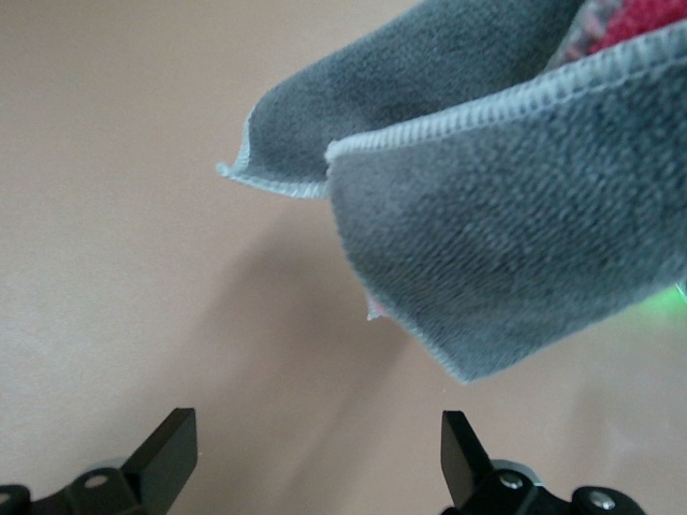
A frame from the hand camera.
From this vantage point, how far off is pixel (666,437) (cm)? approximately 55.3 centimeters
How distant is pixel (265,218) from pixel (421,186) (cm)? approximately 26.5 centimeters
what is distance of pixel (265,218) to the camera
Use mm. approximately 365 millimeters
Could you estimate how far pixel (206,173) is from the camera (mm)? approximately 350 millimeters
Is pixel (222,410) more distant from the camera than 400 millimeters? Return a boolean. false
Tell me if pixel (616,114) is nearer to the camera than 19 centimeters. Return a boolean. true
